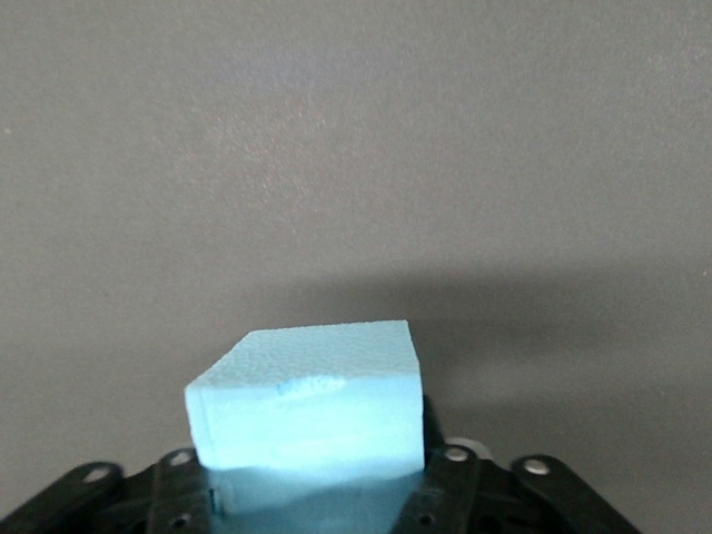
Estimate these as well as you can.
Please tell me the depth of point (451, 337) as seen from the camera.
Approx. 0.160 m
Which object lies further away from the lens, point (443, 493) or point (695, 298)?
Point (695, 298)
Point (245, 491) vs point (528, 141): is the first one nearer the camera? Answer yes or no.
Yes
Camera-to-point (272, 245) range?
Approx. 0.160 m
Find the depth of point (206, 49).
Approx. 0.154 m
